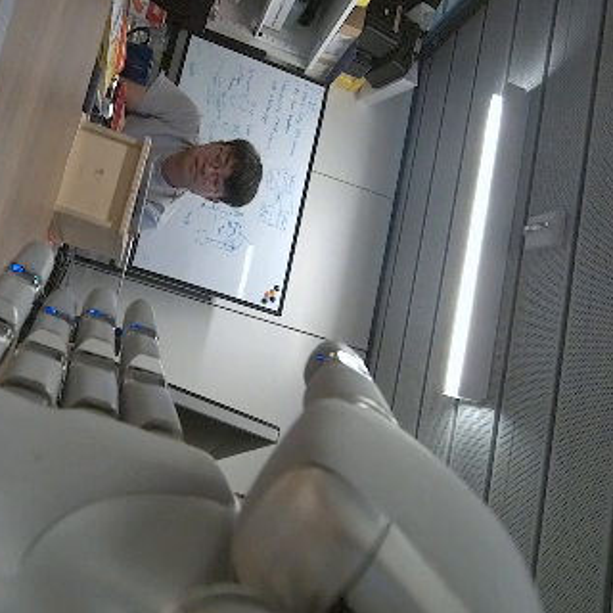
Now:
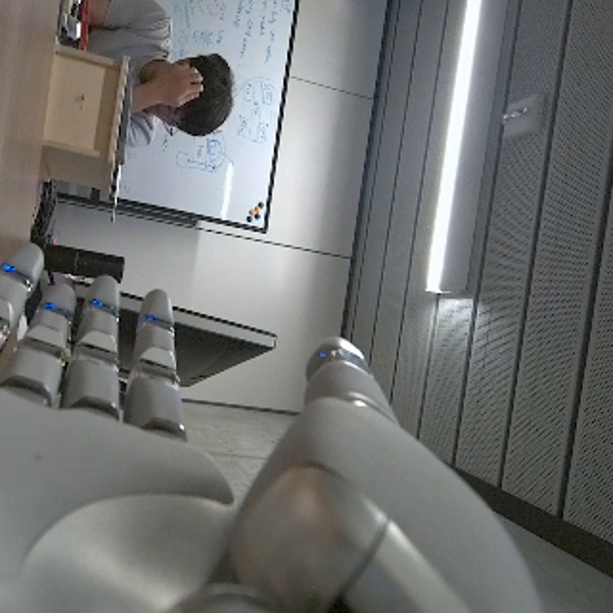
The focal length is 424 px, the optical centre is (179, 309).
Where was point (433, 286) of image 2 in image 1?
[452, 390]
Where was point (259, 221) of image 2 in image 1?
[274, 303]
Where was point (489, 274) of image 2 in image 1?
[512, 387]
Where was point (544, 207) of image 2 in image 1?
[570, 322]
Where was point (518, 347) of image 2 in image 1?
[545, 468]
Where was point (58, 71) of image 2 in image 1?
[80, 144]
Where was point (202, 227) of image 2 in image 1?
[216, 303]
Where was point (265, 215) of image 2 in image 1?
[280, 298]
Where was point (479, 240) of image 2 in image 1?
[501, 348]
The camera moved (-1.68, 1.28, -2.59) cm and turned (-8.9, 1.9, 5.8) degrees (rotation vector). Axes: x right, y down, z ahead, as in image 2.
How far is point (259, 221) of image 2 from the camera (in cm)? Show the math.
In image 1: (274, 303)
Lens distortion: small, but non-square pixels can throw off triangulation
Depth ≈ 208.8 cm
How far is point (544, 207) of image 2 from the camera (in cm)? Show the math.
In image 1: (570, 322)
Lens distortion: small, but non-square pixels can throw off triangulation
Depth ≈ 143.1 cm
